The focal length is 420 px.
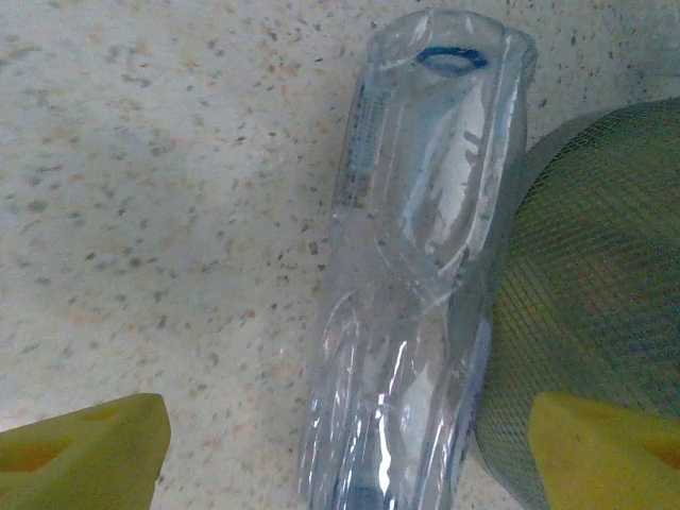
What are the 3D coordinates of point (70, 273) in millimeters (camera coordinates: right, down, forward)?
(-79, 4, 120)

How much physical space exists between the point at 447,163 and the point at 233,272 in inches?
3.04

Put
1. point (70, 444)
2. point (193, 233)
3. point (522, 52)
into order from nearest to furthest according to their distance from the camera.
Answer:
point (70, 444) < point (522, 52) < point (193, 233)

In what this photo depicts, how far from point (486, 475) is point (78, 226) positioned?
220mm

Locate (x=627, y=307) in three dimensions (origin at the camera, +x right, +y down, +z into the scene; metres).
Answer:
(0.083, 0.014, 0.120)

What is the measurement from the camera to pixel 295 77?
136 mm

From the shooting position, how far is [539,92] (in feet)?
0.599

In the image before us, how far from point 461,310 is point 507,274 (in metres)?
0.051

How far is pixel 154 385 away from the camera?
0.446 ft

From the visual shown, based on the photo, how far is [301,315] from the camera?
0.154m

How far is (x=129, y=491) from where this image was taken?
0.255ft

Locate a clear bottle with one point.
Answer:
(424, 244)

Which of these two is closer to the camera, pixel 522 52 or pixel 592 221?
pixel 522 52

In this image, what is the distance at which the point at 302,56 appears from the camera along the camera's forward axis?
0.446 ft

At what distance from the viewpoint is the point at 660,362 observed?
0.108 m

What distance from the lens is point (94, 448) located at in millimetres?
67

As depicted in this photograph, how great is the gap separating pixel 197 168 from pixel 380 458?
0.106 m

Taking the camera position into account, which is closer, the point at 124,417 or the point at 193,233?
the point at 124,417
